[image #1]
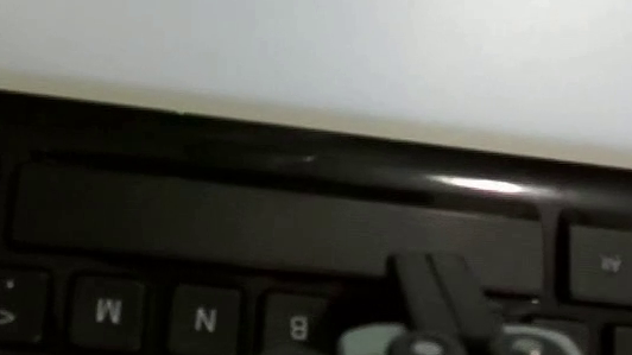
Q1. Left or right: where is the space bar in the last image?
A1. left

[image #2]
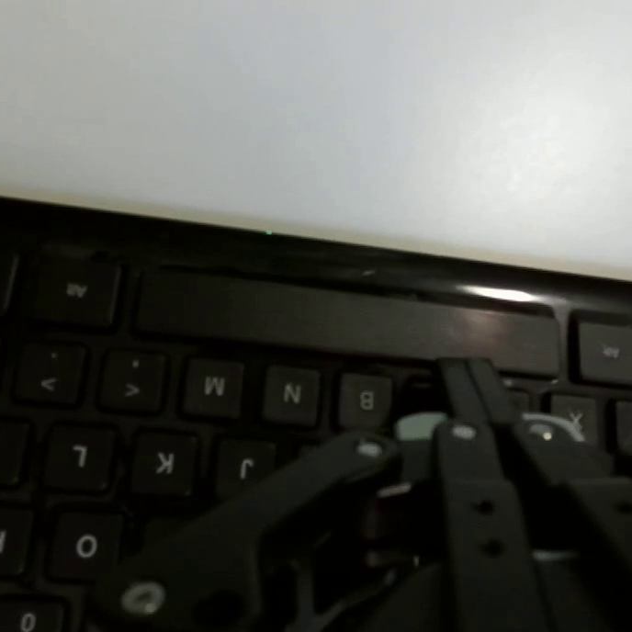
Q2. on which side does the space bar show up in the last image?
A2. left

